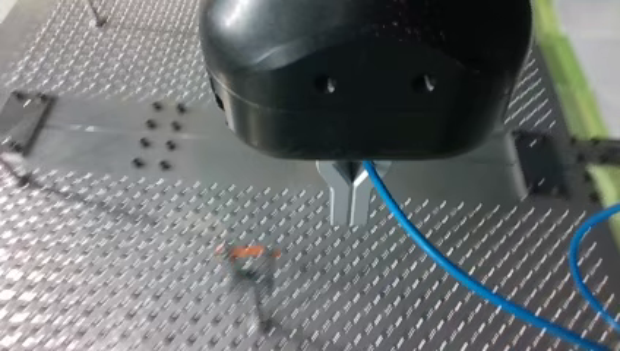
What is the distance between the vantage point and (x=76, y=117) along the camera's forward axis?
1.788 feet

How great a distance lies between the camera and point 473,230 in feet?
1.597

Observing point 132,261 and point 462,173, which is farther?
point 462,173

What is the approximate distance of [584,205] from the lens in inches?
20.22

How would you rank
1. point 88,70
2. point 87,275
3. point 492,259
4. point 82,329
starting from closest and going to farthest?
point 82,329
point 87,275
point 492,259
point 88,70

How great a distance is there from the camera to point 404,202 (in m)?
0.503

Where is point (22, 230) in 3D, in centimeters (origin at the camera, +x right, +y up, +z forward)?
(-29.9, -4.6, 45.8)

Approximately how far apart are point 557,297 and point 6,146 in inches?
24.31

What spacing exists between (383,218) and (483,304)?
0.131 metres

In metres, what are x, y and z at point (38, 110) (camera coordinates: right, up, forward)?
(-0.335, 0.092, 0.544)

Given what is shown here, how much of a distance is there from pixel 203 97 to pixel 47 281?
0.914ft

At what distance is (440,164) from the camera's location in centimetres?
53.6

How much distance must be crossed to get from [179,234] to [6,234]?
0.569 feet

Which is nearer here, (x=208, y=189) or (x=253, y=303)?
(x=253, y=303)

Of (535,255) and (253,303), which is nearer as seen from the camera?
(253,303)

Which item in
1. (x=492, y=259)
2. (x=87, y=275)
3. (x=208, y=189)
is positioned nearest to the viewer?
(x=87, y=275)

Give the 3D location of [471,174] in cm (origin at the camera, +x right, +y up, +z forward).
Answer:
(18.7, 1.3, 53.0)

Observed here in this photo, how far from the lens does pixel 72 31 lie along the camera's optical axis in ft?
2.077

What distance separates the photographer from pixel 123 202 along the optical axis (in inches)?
19.01

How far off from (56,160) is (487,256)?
1.604 feet

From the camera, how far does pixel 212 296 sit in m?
0.430

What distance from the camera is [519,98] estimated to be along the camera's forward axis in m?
0.607

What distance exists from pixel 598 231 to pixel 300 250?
1.087 ft
